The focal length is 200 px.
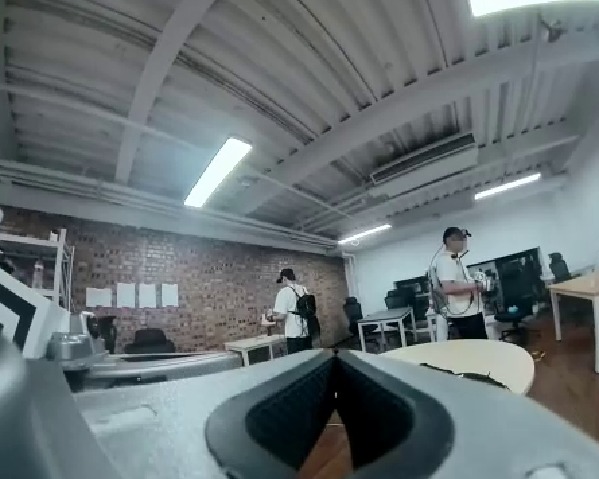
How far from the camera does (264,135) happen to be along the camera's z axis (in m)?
2.18

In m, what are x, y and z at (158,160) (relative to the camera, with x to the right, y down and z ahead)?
(-1.748, -0.958, 2.234)

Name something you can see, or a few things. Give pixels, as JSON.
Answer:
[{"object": "bag", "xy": [469, 376]}]

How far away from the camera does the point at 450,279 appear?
142.7 cm

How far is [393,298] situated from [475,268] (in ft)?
6.88

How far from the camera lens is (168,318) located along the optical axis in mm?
2427

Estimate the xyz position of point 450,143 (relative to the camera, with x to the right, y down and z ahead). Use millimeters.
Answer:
(1753, -1200, 1897)

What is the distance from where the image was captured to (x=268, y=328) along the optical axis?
3.17 m

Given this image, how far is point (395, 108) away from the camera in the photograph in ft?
5.31

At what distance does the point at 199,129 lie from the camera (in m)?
1.98

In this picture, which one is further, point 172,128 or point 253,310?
point 253,310

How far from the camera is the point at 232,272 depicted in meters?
3.32

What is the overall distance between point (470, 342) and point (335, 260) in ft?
15.31

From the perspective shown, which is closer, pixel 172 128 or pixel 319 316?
pixel 172 128

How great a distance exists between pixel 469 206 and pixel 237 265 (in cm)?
471.2

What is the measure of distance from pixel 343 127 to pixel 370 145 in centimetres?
62.0

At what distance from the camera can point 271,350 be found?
3141mm

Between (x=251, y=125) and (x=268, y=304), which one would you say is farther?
(x=268, y=304)
